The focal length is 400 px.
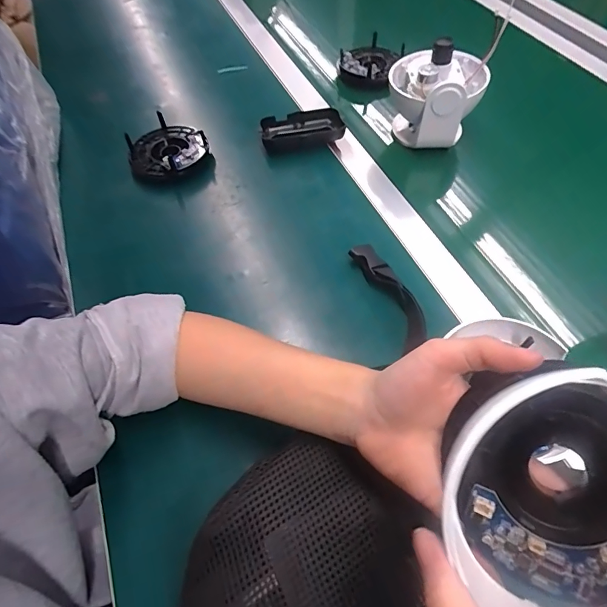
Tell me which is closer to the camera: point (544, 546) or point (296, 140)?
point (544, 546)

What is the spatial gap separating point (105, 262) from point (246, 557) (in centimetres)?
36.5

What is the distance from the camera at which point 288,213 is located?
0.472 meters

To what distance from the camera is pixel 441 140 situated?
20.25 inches

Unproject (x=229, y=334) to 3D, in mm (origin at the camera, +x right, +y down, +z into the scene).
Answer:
(-56, 23, 304)

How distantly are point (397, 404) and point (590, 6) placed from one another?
1683 mm

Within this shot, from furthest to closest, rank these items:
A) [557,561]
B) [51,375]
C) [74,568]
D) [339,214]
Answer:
[339,214], [74,568], [51,375], [557,561]

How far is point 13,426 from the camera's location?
21.8 cm

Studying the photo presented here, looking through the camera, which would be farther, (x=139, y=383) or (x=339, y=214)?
(x=339, y=214)

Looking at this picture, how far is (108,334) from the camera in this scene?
0.947 feet

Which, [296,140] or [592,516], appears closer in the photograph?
[592,516]

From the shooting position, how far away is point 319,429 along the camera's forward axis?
0.263 metres

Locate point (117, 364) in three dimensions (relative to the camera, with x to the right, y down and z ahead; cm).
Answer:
(-13.1, 4.3, 28.6)

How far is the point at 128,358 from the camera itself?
289 mm

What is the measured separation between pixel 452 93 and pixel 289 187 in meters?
0.214

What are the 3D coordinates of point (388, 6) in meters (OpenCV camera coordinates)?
(0.252, -0.887, 1.209)

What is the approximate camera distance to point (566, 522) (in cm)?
19.1

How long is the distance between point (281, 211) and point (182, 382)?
0.808ft

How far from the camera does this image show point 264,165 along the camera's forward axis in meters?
0.523

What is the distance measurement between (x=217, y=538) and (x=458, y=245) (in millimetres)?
559

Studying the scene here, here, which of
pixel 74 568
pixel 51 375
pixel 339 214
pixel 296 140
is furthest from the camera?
pixel 296 140

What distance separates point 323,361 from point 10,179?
0.357m

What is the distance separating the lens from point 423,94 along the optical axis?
470 mm
